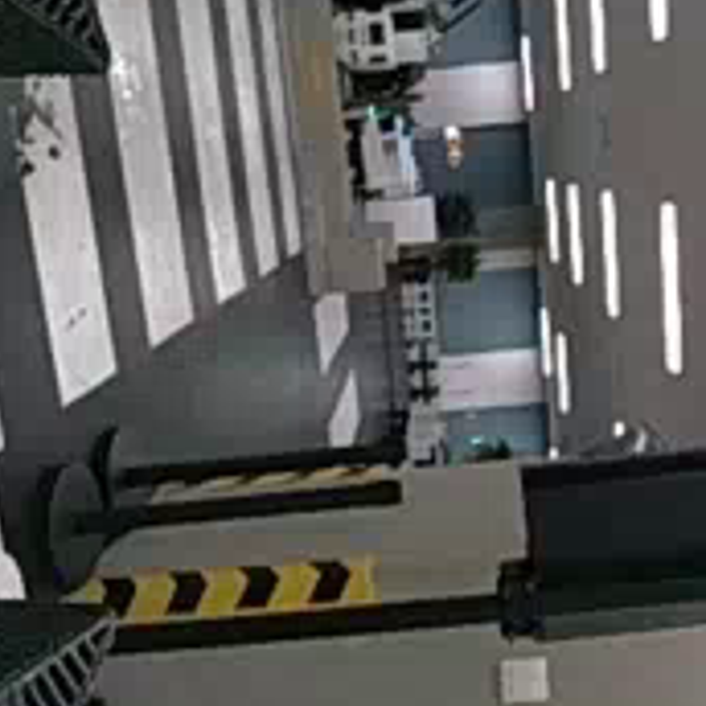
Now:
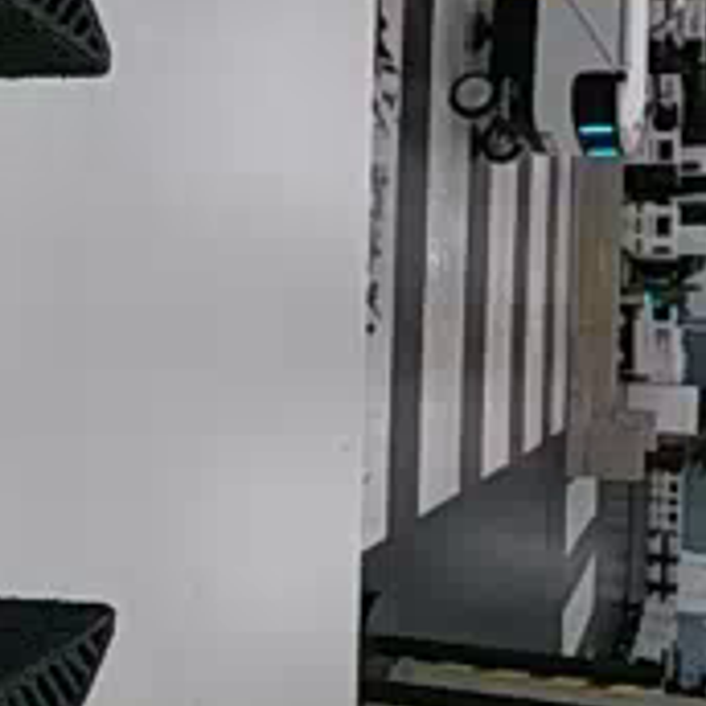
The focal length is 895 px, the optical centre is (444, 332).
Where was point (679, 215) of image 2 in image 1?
[391, 22]
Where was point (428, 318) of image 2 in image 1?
[124, 139]
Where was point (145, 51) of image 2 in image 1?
out of view
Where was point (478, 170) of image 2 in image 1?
out of view
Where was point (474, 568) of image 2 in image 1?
[225, 394]
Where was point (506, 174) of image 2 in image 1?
out of view
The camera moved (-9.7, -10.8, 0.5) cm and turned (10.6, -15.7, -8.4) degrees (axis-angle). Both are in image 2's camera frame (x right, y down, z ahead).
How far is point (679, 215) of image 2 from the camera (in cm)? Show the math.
Match in image 1: (391, 22)
Lens distortion: small
Corrected for the turn = (391, 22) rotated by (-10.6, 15.7, 8.4) degrees = (670, 206)
Shift in x = 670 − 679 = -9 px, too small to triangulate
Depth by eye ≈ 931.2 cm
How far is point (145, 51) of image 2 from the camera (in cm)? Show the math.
Match in image 1: out of view, so can't triangulate
Depth by eye ≈ 38.7 cm
